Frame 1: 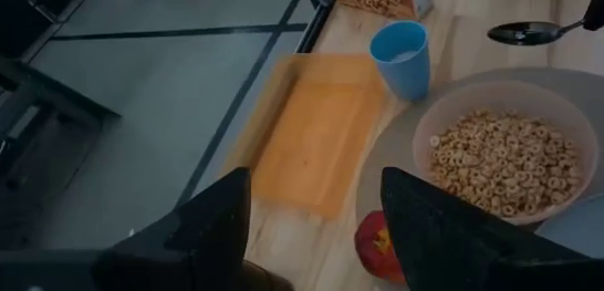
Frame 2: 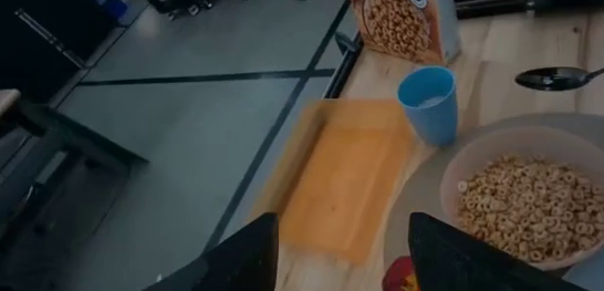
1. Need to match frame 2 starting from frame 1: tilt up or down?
Up.
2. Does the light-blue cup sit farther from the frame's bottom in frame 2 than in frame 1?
No.
